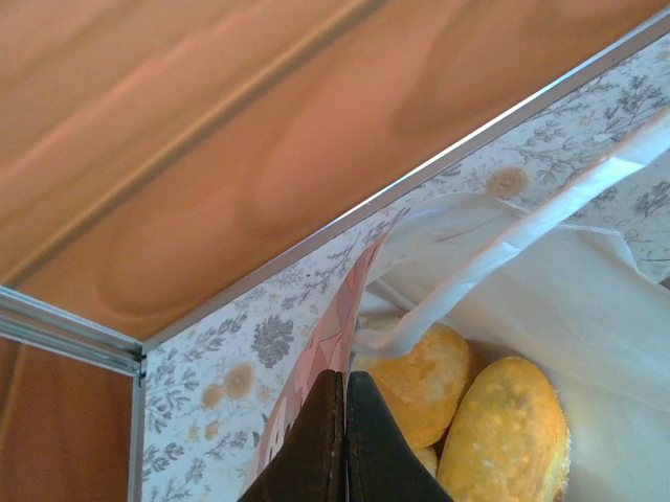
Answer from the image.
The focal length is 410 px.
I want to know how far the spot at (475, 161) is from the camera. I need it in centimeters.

44.5 cm

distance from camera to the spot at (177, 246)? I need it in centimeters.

50.3 cm

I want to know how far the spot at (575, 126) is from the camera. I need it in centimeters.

40.5 cm

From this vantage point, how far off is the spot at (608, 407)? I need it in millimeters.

217 mm

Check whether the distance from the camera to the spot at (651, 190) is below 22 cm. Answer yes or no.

no

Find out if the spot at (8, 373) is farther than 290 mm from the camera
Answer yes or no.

yes

